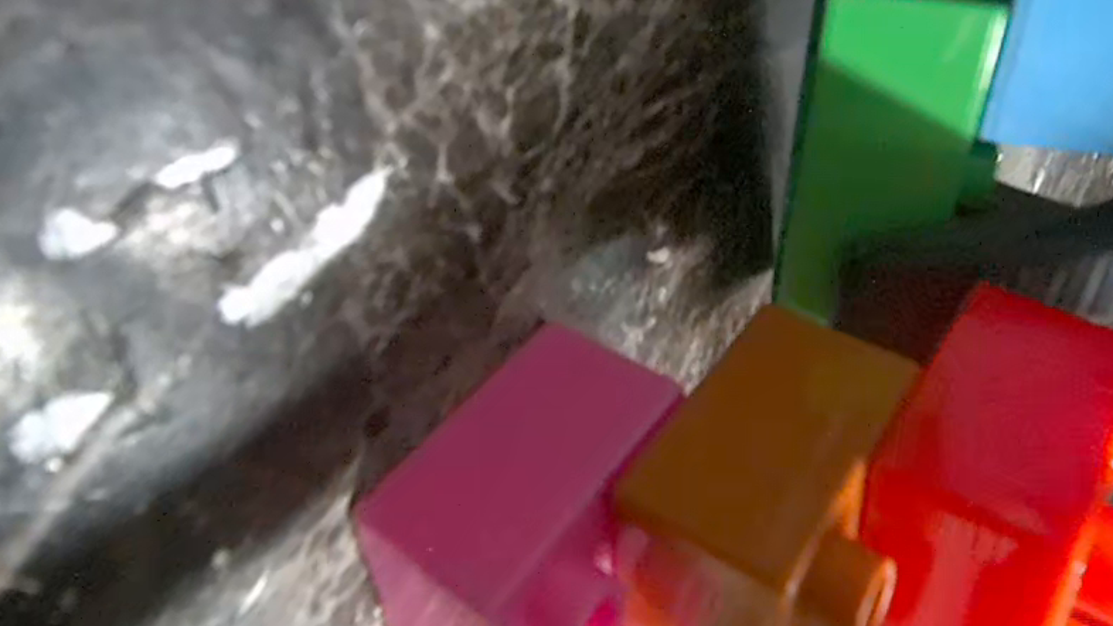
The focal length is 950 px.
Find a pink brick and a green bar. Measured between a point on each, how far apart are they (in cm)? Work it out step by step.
Pink brick: pixel (509, 543), depth ≈ 9.0 cm
Green bar: pixel (888, 87), depth ≈ 11.0 cm
Gap across the image ≈ 6.0 cm
Depth gap = 11.0 - 9.0 = 2.0 cm
Total distance = √(gap across the image² + depth gap²) = √(6.0² + 2.0²) = 6.3 cm
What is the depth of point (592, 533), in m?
0.094
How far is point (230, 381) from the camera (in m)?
0.078
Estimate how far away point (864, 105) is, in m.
0.112
